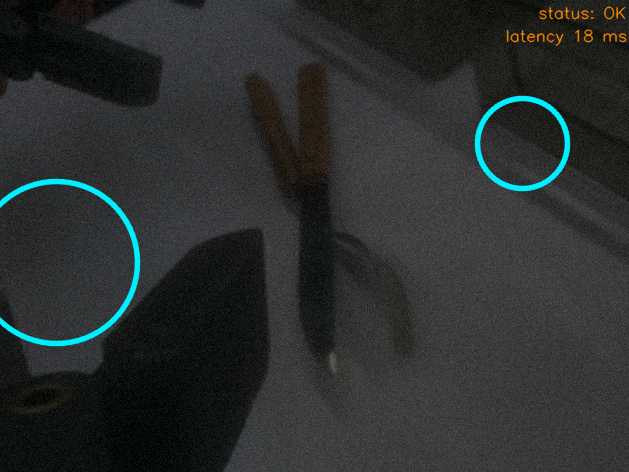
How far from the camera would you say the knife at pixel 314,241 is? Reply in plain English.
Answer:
Around 0.259 metres.
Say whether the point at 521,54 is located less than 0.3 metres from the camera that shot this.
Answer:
Yes
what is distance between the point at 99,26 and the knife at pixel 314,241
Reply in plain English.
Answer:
Just about 0.314 metres.
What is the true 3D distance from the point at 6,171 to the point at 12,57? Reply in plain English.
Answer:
Somewhere around 0.186 metres.
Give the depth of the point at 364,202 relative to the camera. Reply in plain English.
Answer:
About 0.286 metres from the camera.
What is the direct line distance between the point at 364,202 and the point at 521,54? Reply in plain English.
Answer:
~0.097 metres
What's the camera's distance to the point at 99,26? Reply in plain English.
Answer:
Close to 0.478 metres.
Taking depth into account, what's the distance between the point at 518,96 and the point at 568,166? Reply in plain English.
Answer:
My estimate is 0.039 metres.
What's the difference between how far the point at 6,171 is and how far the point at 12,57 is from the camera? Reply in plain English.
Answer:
About 0.166 metres further away.
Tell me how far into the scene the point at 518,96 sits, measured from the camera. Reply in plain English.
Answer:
About 0.256 metres.
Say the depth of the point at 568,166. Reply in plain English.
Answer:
About 0.260 metres from the camera.
